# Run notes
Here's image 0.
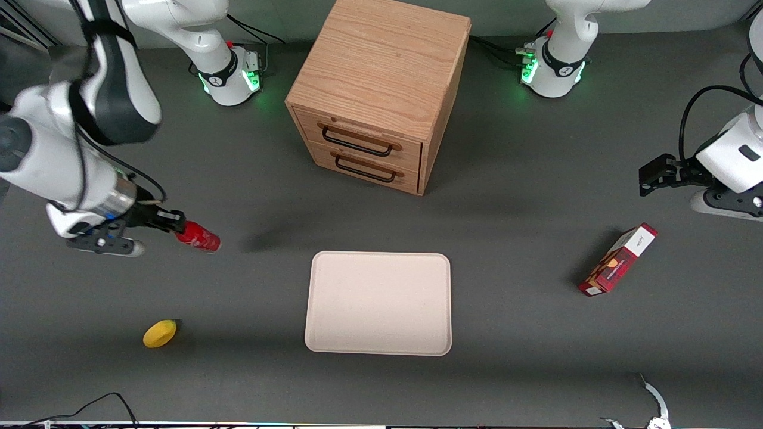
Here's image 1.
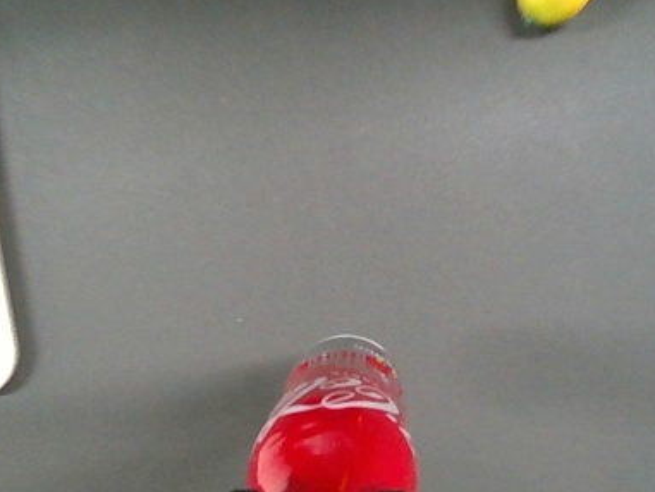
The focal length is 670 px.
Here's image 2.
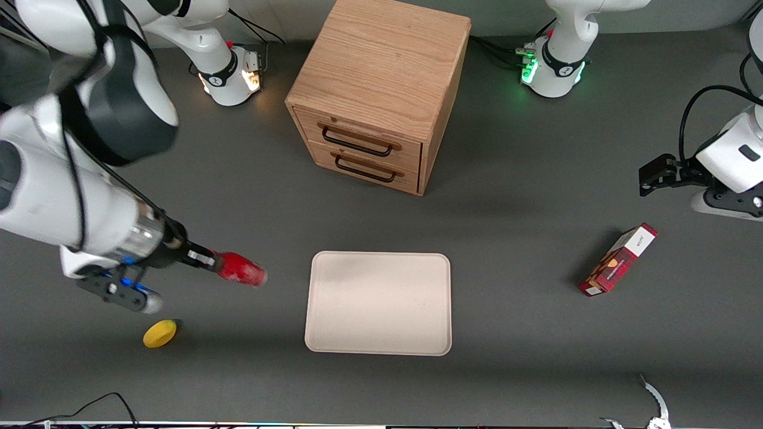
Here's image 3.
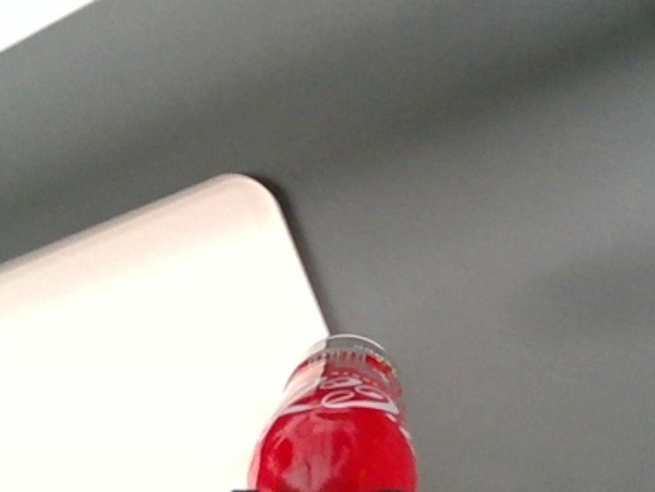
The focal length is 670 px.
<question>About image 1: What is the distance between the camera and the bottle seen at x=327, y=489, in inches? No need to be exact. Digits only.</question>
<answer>6</answer>
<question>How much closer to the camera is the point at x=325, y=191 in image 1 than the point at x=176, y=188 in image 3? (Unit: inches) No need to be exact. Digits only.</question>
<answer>3</answer>
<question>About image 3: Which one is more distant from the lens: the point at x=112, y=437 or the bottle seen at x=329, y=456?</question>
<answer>point at x=112, y=437</answer>
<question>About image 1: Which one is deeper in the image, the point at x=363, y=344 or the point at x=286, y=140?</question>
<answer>point at x=286, y=140</answer>
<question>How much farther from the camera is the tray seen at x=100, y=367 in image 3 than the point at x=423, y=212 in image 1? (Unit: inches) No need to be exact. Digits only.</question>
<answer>4</answer>
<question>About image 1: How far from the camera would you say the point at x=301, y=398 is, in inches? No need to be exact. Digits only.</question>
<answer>7</answer>
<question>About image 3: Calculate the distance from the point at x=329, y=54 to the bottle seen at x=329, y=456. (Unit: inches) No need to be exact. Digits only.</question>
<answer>15</answer>
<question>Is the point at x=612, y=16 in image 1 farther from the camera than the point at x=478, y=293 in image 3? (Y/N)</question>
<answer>N</answer>
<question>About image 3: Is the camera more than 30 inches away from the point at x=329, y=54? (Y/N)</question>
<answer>N</answer>
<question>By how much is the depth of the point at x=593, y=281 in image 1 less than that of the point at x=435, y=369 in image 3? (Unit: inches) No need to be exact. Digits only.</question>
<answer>3</answer>
